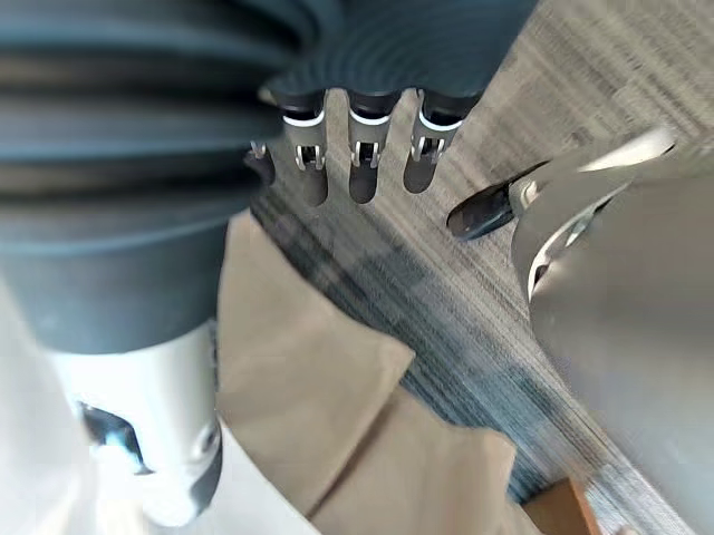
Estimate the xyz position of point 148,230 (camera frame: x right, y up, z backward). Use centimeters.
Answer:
(-2.8, 0.7, -4.8)

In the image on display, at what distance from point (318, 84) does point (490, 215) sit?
0.49m

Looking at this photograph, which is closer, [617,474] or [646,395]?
[646,395]

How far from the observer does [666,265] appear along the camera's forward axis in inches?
4.96

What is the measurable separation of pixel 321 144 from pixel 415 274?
0.45m

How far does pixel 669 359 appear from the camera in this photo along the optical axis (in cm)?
11.3

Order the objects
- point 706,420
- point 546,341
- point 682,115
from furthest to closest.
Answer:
point 682,115
point 546,341
point 706,420

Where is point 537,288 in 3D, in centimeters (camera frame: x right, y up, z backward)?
(10.5, -0.4, -18.8)

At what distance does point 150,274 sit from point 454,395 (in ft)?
2.02

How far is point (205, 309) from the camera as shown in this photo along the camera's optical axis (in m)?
0.06

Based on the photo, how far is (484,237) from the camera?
1.813ft

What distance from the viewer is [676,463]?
0.368 feet

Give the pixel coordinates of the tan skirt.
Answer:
(335, 412)

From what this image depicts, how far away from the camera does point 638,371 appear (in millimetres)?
124

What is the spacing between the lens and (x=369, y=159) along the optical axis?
0.547 feet

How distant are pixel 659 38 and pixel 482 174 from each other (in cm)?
28.2

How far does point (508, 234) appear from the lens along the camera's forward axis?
21.32 inches

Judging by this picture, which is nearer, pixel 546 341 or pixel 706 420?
pixel 706 420
